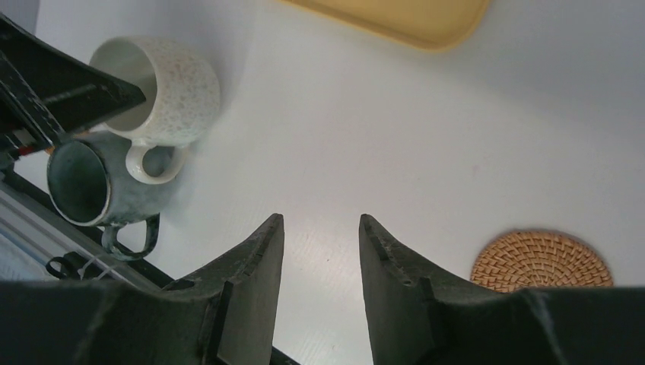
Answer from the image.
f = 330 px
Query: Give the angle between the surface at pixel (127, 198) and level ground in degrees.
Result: 83
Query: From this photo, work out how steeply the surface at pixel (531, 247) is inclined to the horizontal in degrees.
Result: 2
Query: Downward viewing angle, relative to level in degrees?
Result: 69
